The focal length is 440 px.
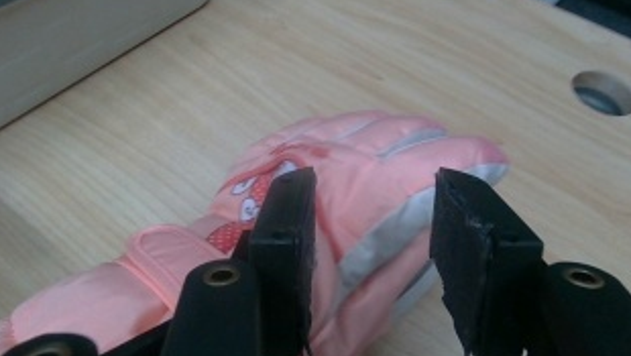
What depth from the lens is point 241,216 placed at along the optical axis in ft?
0.576

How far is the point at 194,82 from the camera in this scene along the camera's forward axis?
32.0cm

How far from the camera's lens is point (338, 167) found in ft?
0.541

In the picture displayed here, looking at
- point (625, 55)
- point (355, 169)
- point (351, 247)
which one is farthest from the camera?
point (625, 55)

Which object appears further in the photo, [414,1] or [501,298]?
[414,1]

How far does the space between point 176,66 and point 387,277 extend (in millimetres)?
245

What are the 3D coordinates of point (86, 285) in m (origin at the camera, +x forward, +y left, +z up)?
(0.120, 0.062, -0.029)

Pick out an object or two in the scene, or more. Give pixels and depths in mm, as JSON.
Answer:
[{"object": "glove", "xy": [359, 196], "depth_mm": 153}]

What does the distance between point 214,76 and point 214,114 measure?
0.038 meters

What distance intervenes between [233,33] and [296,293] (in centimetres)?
31.5

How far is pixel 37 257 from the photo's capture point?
0.781 feet

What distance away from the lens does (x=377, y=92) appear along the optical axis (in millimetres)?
323

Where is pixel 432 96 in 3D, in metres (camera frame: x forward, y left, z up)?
(0.324, -0.086, 0.060)

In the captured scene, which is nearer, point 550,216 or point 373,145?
point 373,145

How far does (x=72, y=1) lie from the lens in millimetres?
273

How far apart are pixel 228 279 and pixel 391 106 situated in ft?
0.867

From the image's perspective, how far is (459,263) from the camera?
0.282ft

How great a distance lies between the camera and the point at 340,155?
0.169 m
